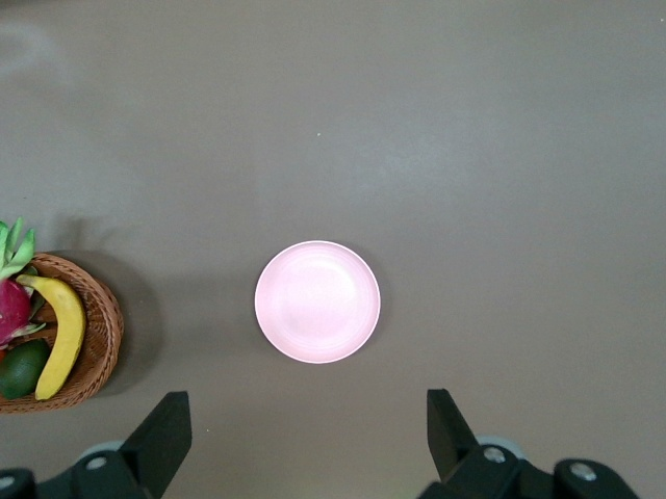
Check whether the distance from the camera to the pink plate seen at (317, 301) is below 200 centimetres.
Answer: yep
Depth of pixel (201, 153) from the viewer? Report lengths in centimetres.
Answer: 64.1 centimetres
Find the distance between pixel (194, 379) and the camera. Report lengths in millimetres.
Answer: 677 millimetres
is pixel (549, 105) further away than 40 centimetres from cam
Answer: yep
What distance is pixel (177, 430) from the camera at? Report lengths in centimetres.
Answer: 13.8 centimetres
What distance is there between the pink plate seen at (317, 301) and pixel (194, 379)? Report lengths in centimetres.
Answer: 25.1 centimetres
